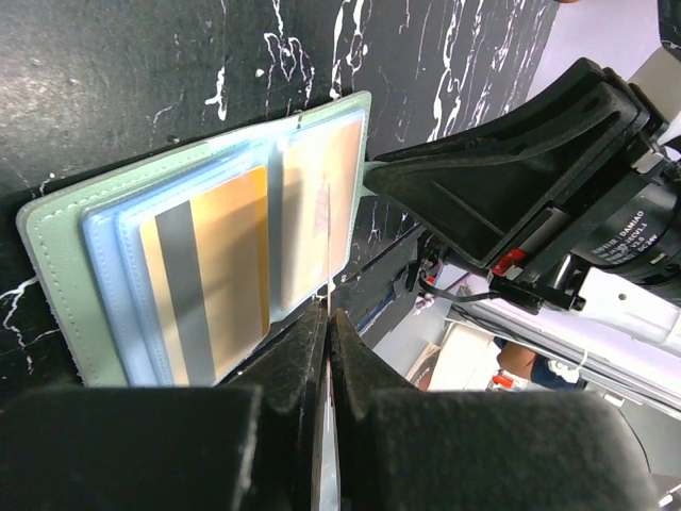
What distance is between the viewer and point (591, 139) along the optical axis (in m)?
0.17

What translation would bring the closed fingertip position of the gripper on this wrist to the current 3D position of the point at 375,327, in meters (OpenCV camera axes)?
(0.041, 0.046, 0.245)

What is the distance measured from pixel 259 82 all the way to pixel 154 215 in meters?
0.06

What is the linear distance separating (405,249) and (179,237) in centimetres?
28.6

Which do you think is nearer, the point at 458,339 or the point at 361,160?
the point at 361,160

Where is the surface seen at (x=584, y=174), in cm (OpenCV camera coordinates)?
(11.1, -3.7, 18.2)

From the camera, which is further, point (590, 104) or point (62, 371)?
point (590, 104)

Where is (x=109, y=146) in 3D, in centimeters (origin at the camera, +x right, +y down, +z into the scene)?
(-5.9, -2.9, 10.8)

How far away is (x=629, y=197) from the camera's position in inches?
6.98

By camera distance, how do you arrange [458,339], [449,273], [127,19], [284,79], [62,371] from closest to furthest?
[127,19] → [62,371] → [284,79] → [449,273] → [458,339]

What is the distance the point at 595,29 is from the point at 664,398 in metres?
0.59

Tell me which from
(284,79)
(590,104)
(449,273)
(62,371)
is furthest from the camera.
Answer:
(449,273)

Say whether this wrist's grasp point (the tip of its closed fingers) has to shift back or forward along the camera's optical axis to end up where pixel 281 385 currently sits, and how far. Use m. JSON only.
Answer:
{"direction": "back", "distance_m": 0.072}

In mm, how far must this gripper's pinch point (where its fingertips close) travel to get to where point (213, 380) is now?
62

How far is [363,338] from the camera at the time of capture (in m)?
0.37

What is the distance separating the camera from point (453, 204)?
0.730 ft

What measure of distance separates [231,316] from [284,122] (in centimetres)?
7.8

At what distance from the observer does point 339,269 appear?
248 mm

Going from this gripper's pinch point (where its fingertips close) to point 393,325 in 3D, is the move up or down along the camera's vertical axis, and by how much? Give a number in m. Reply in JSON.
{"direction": "down", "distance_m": 0.053}

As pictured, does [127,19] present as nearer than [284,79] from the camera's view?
Yes

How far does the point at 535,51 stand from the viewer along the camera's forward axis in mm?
526

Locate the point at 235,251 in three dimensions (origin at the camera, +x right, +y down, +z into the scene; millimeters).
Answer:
(-36, -3, 154)

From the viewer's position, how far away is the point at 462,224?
226 mm

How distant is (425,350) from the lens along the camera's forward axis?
727 mm

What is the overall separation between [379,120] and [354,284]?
0.12 metres

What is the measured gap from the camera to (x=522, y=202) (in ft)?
0.67

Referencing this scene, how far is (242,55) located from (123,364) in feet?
0.36
